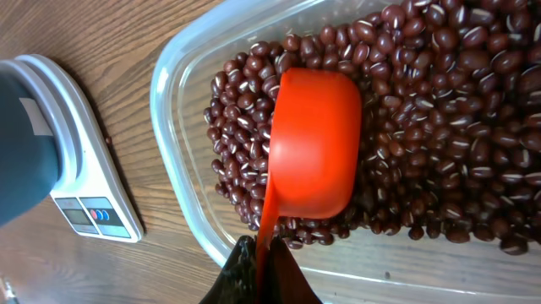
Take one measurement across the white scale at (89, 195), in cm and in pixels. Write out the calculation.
True size ~ 21.4 cm
Edges: (29, 55), (108, 239)
Size in pixels = sqrt((108 - 29)**2 + (239 - 55)**2) = 200 px
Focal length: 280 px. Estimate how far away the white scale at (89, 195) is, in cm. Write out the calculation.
Depth = focal length * true size / size in pixels = 280 * 21.4 / 200 = 30.0 cm
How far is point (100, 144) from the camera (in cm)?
27.3
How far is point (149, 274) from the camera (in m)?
0.34
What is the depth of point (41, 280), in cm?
62.4
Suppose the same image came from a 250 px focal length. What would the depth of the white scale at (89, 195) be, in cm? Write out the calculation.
Depth = focal length * true size / size in pixels = 250 * 21.4 / 200 = 26.8 cm
